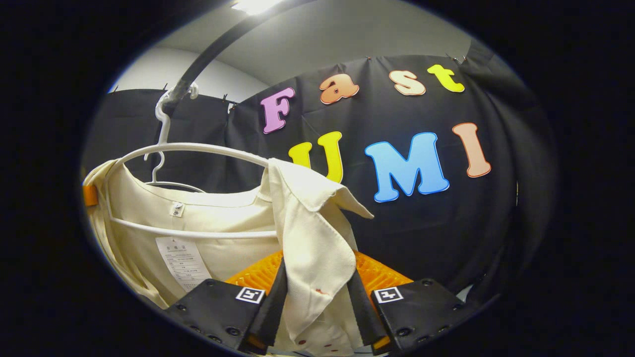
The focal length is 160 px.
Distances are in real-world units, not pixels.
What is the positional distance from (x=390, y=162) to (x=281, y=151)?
1.839 ft

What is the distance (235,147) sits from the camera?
3.063ft

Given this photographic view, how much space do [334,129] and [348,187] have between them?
1.052 ft

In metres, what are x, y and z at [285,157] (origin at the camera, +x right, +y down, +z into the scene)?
(-0.173, -0.149, 0.811)

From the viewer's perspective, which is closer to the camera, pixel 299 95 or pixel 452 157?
pixel 452 157

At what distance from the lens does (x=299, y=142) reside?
786mm

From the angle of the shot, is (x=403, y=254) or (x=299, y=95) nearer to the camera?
(x=403, y=254)

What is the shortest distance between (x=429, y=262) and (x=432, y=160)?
0.54 metres

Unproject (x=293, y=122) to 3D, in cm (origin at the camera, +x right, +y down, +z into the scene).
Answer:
(-14.0, -37.4, 81.1)

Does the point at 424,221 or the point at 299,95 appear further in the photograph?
the point at 299,95

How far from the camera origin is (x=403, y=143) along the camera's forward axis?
0.60m

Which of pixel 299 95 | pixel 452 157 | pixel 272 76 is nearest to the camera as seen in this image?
pixel 452 157

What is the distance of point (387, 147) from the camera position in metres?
0.62

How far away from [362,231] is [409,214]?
0.22 metres

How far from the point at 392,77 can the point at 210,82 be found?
83.33 inches

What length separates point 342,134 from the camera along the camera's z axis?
0.70 metres

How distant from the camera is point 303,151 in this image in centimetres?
76.9

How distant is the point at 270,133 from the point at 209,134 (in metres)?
0.49

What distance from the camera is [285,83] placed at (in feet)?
2.81

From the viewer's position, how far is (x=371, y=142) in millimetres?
652

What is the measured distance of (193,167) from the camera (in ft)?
2.57

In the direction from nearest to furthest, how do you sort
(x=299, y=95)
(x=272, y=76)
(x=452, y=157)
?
(x=452, y=157), (x=299, y=95), (x=272, y=76)

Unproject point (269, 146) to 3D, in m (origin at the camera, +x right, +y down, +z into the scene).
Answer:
(-0.288, -0.235, 0.863)
